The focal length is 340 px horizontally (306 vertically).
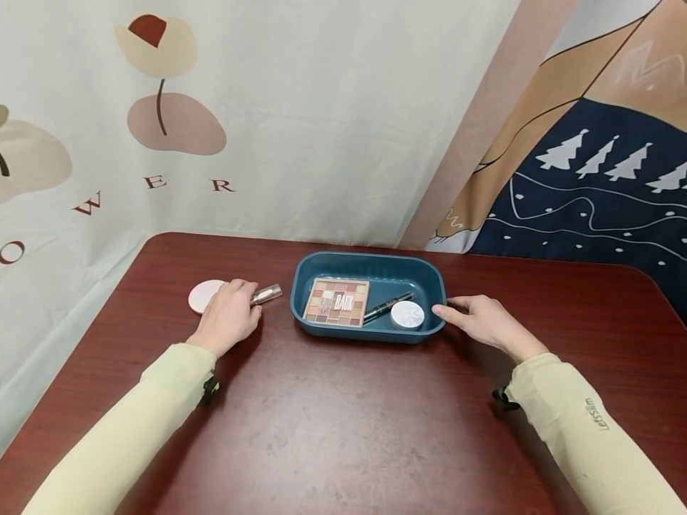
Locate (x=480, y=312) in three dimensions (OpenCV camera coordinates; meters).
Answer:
(0.189, 0.085, 0.475)

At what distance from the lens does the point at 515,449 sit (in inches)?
18.11

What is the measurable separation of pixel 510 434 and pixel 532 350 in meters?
0.15

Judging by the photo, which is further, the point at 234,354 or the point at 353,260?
the point at 353,260

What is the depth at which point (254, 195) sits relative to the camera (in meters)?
0.60

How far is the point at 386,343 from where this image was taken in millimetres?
558

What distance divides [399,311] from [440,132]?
0.31m

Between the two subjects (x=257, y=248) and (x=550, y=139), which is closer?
(x=550, y=139)

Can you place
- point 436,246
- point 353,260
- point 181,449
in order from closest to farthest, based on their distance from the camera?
1. point 181,449
2. point 353,260
3. point 436,246

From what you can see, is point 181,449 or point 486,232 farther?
point 486,232

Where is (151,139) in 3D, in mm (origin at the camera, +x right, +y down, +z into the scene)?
(-293, -201, 501)

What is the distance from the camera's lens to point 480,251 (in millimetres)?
690

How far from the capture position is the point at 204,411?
46.6cm

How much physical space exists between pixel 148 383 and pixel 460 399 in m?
0.42

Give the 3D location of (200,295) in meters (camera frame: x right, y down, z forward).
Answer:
(-0.250, 0.073, 0.576)

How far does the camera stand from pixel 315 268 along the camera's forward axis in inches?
23.59

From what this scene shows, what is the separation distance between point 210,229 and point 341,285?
30.0cm

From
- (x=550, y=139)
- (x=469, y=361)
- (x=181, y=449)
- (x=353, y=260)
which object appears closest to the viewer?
(x=181, y=449)

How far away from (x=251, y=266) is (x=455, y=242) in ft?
1.33

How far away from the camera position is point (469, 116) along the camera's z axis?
455 mm

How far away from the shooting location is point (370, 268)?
628mm

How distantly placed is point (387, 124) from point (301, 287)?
316 mm

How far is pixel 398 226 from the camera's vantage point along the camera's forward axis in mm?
640
